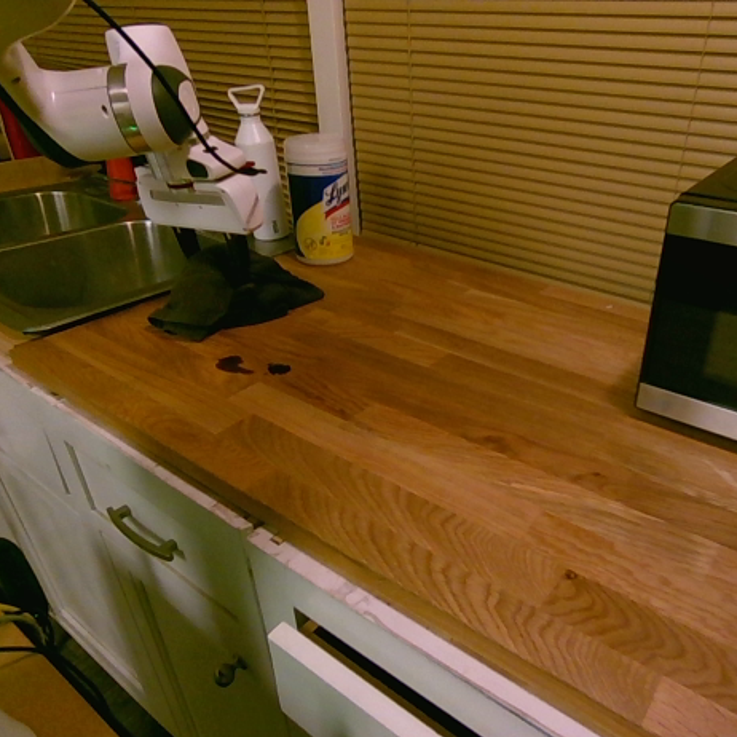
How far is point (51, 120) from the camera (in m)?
0.672
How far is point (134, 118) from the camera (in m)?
0.686
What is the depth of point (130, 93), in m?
0.677
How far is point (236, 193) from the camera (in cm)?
81.3
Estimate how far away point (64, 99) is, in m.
0.674
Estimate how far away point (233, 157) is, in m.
0.812
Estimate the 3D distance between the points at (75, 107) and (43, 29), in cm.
16.1
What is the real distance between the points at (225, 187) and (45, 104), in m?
0.204
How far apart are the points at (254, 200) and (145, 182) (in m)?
0.172
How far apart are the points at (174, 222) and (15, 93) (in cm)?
28.8
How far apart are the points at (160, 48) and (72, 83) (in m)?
0.109
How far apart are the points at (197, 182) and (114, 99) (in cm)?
15.0
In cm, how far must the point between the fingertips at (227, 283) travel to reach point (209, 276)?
3.9
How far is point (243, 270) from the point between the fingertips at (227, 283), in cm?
6.0
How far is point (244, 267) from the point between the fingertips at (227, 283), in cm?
6.2
